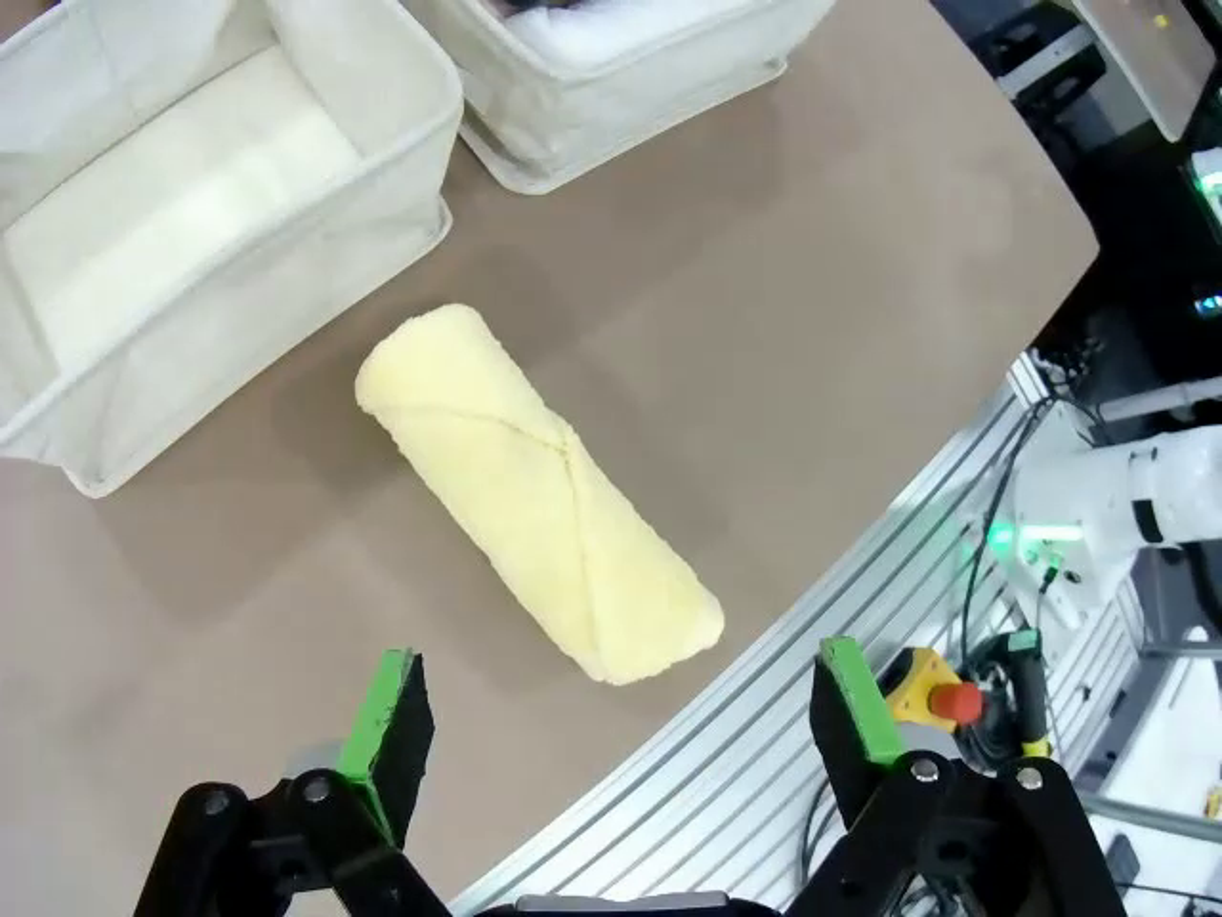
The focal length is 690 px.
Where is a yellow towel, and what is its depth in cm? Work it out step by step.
Position in the image: (608, 591)
Endpoints: (394, 333), (671, 664)
Span in pixels = sqrt((671 - 394)^2 + (664 - 333)^2) = 432 px
Real span ≈ 22.0 cm
Depth = focal length * real span / span in pixels = 690 * 22.0 / 432 = 35.1 cm
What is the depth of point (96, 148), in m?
0.303
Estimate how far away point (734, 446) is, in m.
0.433
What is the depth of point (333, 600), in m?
0.374
